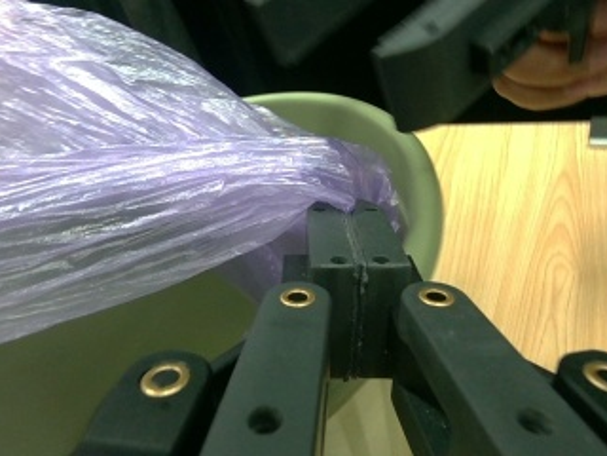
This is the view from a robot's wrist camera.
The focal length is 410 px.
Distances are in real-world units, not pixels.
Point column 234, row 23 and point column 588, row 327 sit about 132.6 cm from each other.
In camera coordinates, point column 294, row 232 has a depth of 12.8 cm.
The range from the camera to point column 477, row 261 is 36.0 cm.
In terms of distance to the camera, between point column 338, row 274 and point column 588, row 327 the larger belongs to point column 588, row 327.
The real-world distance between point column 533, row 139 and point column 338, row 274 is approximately 46.7 cm.
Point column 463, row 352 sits 6.1 cm from the camera.
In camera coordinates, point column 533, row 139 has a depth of 46.2 cm.
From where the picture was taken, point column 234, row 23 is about 131.5 cm away.
